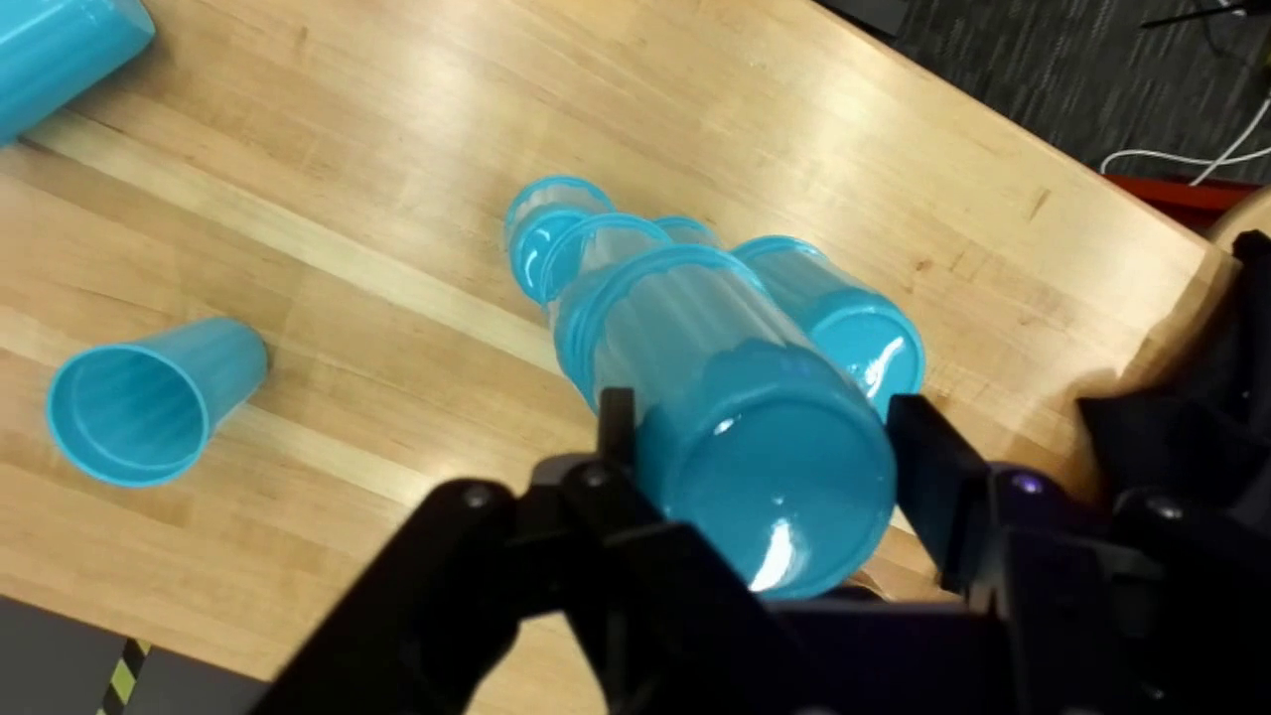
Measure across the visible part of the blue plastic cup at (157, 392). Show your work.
True span ~ 7.2 cm
Edges: (144, 339), (179, 474)
Span in the image = sqrt((179 - 144)**2 + (474 - 339)**2) = 139 px
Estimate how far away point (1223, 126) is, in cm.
155.5
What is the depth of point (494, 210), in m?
0.465
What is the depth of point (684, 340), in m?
0.180
